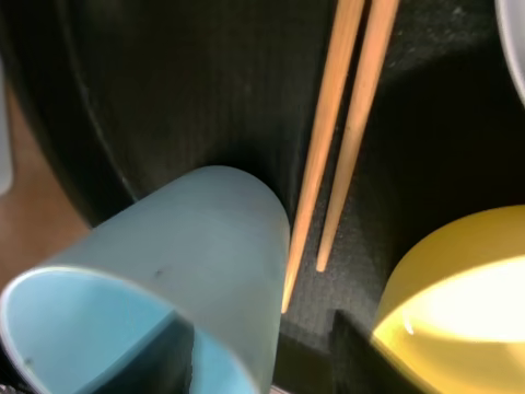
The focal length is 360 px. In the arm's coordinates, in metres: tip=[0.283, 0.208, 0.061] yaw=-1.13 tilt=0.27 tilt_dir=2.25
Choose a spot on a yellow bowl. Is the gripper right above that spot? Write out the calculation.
Yellow bowl: at (494, 326)
Going straight down, the gripper lands at: (258, 326)
Offset right in the image ≈ 0.086 m
Offset up in the image ≈ -0.044 m
Image right, in the arm's axes = (cos(yaw), sin(yaw)) = (cos(-1.13), sin(-1.13)) = (0.427, -0.904)
Image up, in the arm's axes = (-sin(yaw), cos(yaw)) = (0.904, 0.427)
Move = offset right * image right + offset up * image up = 0.086 * (0.427, -0.904) + (-0.044) * (0.904, 0.427) = (-0.003, -0.097) m
New position = tip + move = (0.283, 0.208) + (-0.003, -0.097) = (0.280, 0.111) m
Length of the move = sqrt((-0.003)^2 + (-0.097)^2) = 0.097 m
Lined up (within 0.02 m)? 0.097 >= 0.02, so no
